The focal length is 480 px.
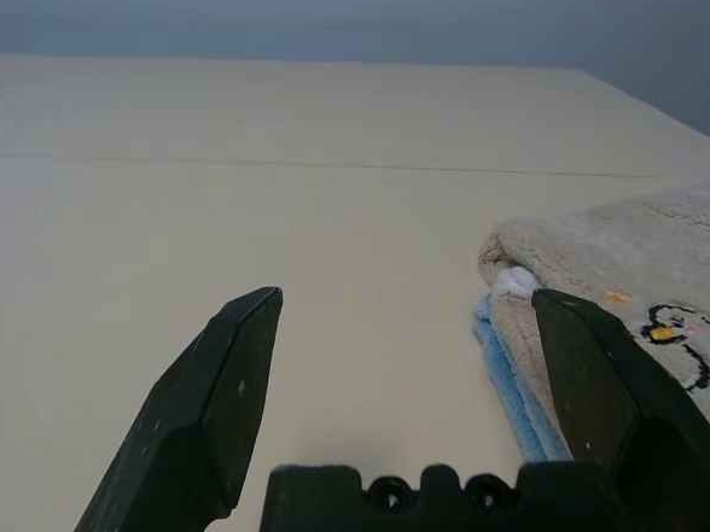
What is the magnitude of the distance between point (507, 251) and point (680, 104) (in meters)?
0.95

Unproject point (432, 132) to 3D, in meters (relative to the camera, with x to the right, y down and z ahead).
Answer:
(0.090, -0.155, 0.546)

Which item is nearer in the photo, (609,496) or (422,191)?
(609,496)

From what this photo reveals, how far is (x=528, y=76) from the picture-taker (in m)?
0.87

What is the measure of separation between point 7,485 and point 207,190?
0.27 meters

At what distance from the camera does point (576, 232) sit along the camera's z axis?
179mm

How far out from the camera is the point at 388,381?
8.00 inches

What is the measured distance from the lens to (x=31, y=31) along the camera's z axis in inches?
33.01

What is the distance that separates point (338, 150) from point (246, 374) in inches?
16.32

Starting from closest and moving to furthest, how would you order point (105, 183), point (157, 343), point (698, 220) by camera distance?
point (698, 220) → point (157, 343) → point (105, 183)

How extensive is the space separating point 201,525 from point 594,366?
0.260ft

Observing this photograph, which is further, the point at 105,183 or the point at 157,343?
the point at 105,183

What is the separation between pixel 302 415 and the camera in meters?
0.18

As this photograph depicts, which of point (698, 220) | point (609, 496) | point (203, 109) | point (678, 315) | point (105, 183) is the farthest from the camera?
point (203, 109)

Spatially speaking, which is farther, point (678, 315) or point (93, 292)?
point (93, 292)

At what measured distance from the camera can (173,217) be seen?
0.34 metres

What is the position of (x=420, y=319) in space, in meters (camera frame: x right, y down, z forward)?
(0.034, 0.027, 0.243)

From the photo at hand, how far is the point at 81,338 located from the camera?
22.1cm

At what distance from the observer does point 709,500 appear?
0.07 m

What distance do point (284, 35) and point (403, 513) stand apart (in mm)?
898

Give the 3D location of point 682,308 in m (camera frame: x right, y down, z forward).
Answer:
(0.091, 0.012, 0.129)

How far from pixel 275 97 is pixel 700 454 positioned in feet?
2.31

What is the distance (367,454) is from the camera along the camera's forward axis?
17.2 centimetres
